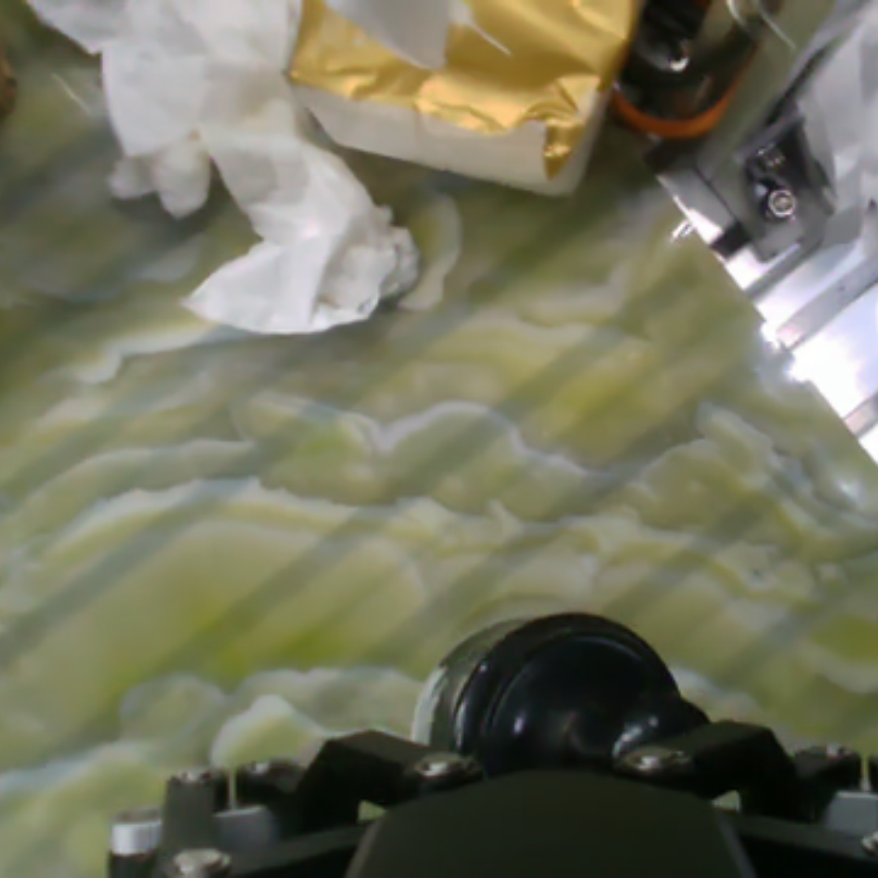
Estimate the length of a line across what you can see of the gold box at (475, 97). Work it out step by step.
Actual size ≈ 9.8 cm
Opposite edges: (303, 97), (608, 97)
Size in the image = 608 − 303 = 305 px
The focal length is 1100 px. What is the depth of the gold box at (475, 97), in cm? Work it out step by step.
Distance = focal length × actual size ÷ size in the image = 1100 × 9.8 ÷ 305 = 35.3 cm
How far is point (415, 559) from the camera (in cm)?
37.5
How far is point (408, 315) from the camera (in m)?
0.380
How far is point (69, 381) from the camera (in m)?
0.371
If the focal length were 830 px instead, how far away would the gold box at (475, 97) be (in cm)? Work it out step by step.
Distance = focal length × actual size ÷ size in the image = 830 × 9.8 ÷ 305 = 26.7 cm
